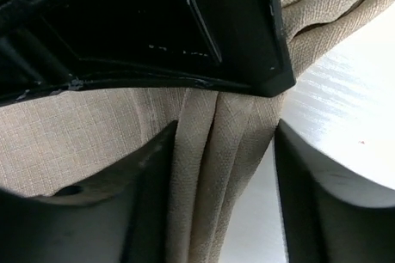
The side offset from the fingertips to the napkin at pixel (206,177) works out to 0.7 centimeters to the left.
